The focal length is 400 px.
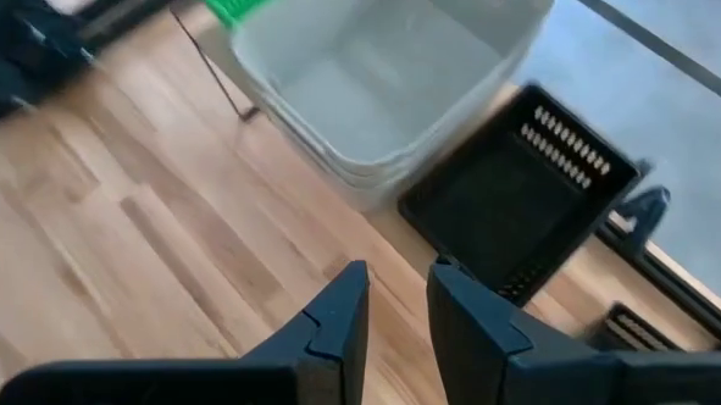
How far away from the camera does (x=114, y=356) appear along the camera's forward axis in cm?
45.6

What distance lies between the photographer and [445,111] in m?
0.335

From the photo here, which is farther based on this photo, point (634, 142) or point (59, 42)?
point (634, 142)

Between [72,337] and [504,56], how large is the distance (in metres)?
0.559

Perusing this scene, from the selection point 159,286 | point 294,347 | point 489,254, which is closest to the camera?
point 294,347

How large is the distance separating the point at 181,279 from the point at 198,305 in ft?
0.130

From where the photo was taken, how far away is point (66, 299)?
479 millimetres

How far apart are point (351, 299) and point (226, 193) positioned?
0.476 metres

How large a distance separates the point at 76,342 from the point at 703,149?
6.028 feet

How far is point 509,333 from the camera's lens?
0.066 metres

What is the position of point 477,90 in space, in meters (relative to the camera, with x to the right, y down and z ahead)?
(0.082, -0.078, 0.279)

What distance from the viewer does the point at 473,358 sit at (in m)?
0.073

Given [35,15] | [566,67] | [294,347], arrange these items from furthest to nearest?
[566,67] → [35,15] → [294,347]

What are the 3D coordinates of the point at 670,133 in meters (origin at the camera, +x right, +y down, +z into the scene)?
(1.113, -0.248, 1.414)

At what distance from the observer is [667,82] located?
4.878 ft

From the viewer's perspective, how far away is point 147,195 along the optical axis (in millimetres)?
522

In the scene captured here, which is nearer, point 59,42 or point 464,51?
point 464,51

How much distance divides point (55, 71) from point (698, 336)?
2.954 ft

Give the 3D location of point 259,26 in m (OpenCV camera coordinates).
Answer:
(-0.071, -0.124, 0.279)

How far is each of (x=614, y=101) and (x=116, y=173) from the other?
160.8 cm

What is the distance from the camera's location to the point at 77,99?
0.574 m

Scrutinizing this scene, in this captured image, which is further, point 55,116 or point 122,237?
point 55,116

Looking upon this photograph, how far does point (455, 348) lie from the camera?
3.21 inches
